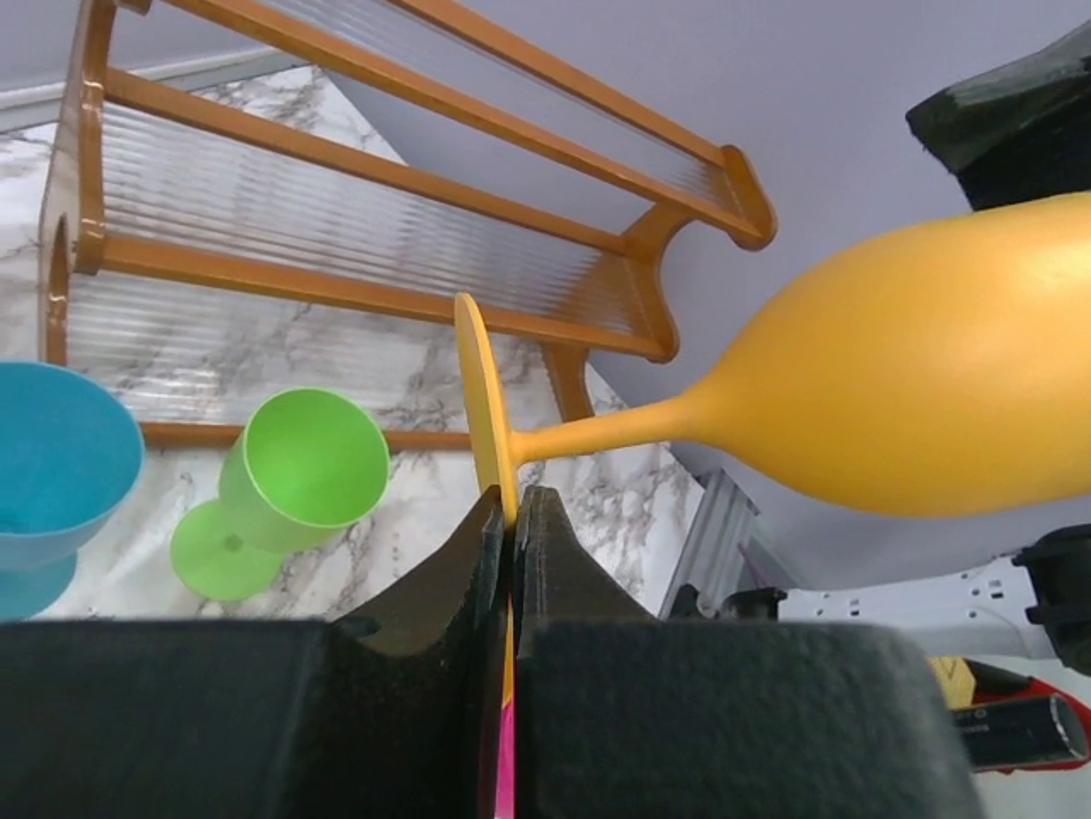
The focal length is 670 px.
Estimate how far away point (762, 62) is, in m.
0.633
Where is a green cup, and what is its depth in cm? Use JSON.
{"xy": [304, 473], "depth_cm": 43.0}
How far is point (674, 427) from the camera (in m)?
0.169
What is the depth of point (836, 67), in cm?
60.7
